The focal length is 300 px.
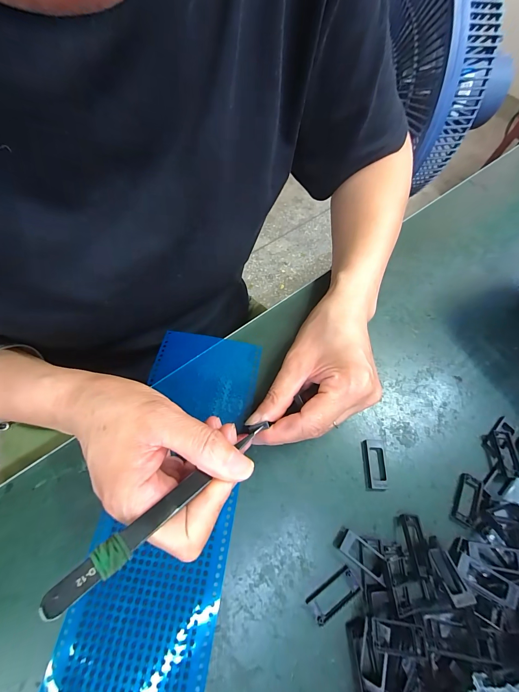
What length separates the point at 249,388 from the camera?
9.96 inches

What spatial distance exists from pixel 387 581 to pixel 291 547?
0.063 metres

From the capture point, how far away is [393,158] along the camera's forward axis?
12.08 inches

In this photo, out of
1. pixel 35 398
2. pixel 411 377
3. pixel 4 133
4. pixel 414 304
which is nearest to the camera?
pixel 4 133

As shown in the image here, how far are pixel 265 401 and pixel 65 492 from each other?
0.153 meters

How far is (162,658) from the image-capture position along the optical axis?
0.172m

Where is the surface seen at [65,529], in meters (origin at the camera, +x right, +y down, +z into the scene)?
(-0.128, 0.121, 0.195)

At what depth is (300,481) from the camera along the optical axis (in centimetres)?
22.6

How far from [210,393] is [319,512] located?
0.123 metres

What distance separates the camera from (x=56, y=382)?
7.40 inches

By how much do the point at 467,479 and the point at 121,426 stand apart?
0.260m

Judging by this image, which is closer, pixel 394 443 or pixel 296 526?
pixel 296 526

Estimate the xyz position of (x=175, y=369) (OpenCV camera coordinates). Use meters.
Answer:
(-0.072, 0.020, 0.253)

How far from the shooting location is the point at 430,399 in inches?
10.45

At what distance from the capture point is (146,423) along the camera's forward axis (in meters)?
0.164

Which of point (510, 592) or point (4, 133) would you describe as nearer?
point (4, 133)

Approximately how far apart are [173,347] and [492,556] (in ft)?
0.950

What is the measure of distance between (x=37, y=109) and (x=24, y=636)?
0.281 meters

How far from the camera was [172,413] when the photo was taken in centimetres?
16.9

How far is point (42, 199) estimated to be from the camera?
161mm

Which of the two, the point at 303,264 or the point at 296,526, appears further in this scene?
the point at 303,264

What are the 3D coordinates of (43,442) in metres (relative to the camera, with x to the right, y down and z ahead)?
(-0.264, 0.119, 0.362)

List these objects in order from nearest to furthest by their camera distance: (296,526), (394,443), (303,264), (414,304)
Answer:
(296,526), (394,443), (414,304), (303,264)
